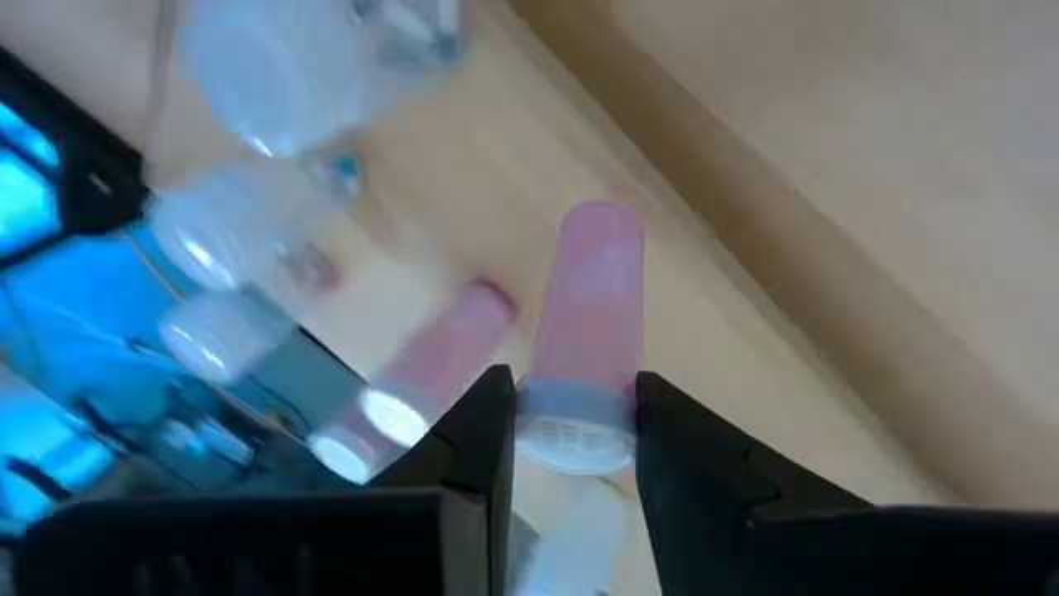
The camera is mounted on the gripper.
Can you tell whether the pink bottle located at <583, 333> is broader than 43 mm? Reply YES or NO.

NO

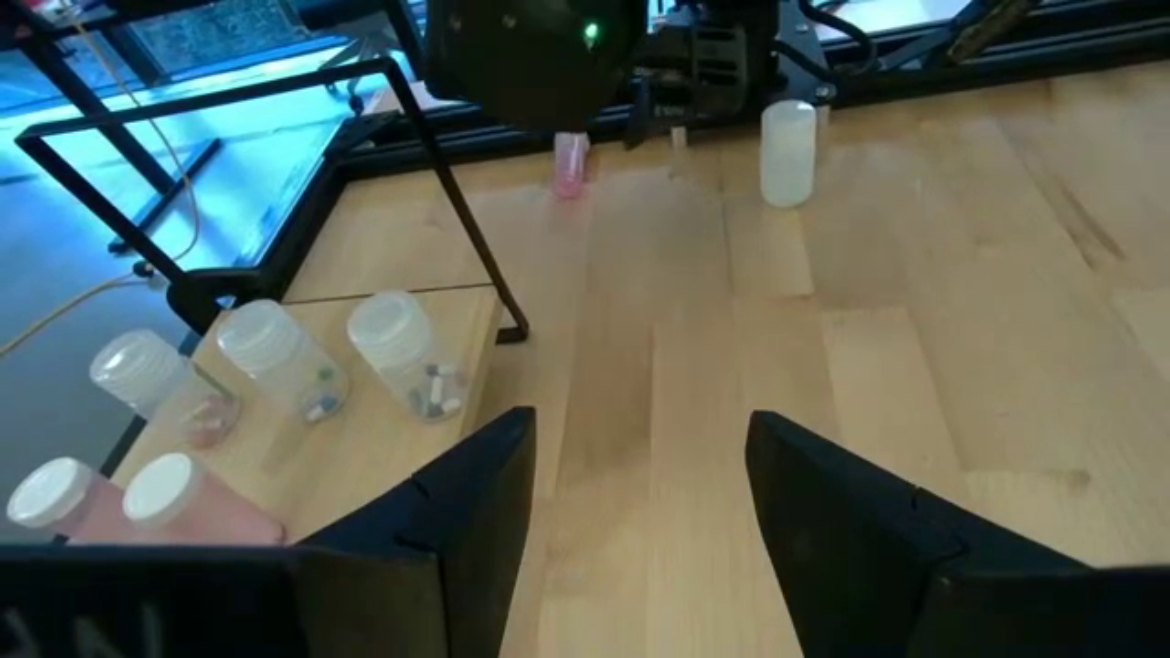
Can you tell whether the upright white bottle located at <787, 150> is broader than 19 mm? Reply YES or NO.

YES

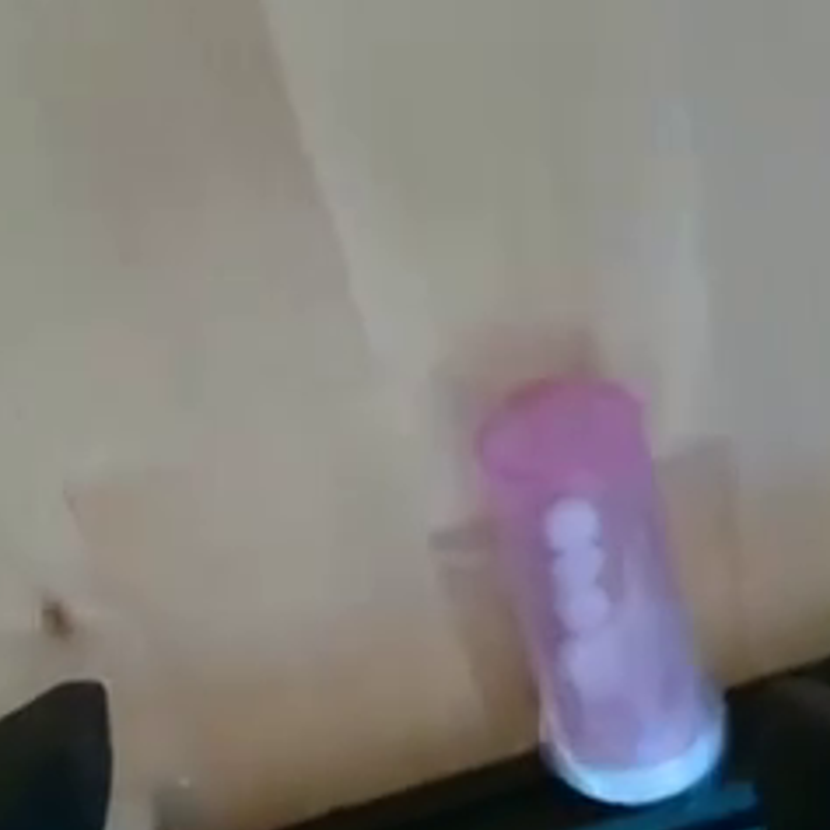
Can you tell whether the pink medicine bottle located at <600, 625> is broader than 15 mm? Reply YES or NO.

YES

